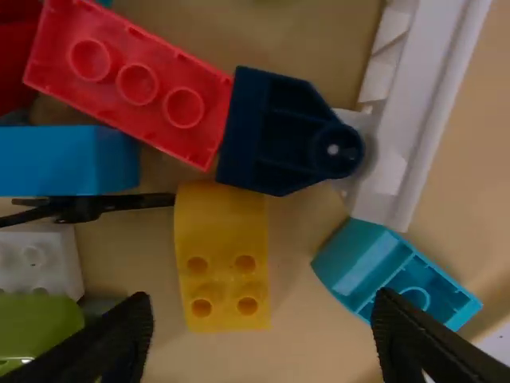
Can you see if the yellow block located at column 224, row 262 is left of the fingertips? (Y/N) Y
